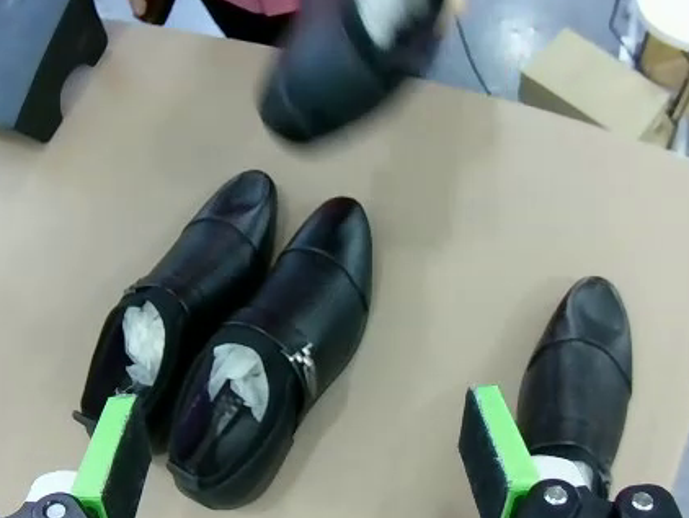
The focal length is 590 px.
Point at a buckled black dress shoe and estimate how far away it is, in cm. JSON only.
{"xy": [297, 334], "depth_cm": 41.5}
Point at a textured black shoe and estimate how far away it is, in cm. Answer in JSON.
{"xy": [577, 386], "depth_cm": 37.0}
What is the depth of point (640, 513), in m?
0.083
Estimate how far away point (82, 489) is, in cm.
9.9
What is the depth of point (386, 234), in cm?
51.7
